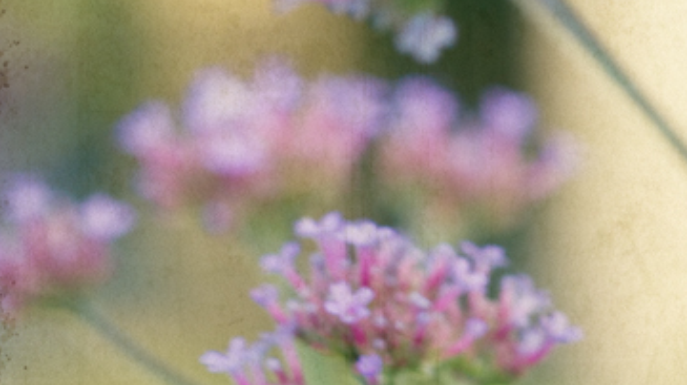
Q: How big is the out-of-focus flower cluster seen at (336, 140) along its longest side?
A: 1.8 in
